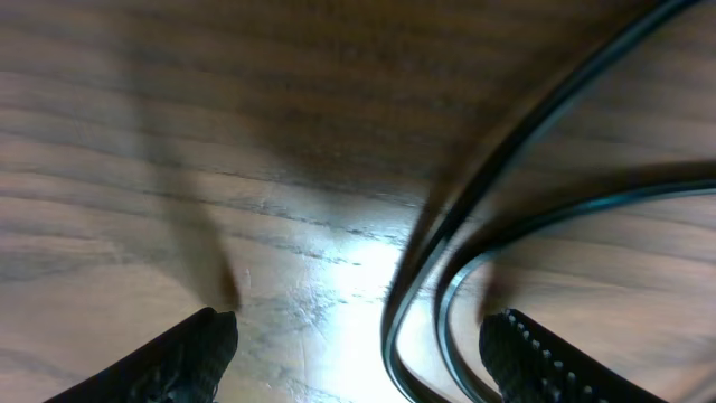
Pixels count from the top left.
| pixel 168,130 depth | 74 millimeters |
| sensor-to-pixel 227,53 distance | 66 millimeters |
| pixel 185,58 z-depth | 67 millimeters |
